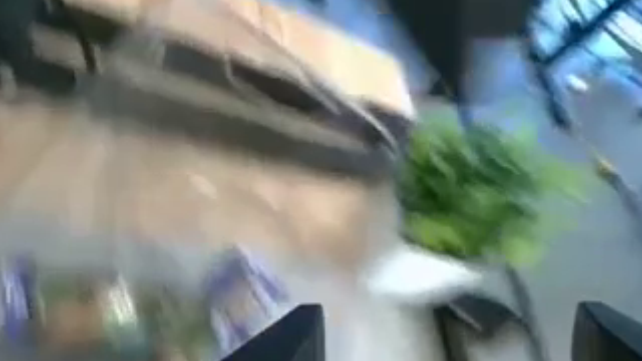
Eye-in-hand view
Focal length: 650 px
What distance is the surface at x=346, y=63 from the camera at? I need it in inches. About 23.8 inches.
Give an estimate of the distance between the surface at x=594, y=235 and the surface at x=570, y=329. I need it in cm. Best guess: 60.8 centimeters.
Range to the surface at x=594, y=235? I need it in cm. 261.2 centimeters.
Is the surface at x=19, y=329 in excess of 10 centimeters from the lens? Yep.
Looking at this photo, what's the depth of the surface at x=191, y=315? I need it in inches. The surface at x=191, y=315 sits about 15.0 inches away.
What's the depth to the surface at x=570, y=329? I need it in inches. Maybe 84.9 inches.
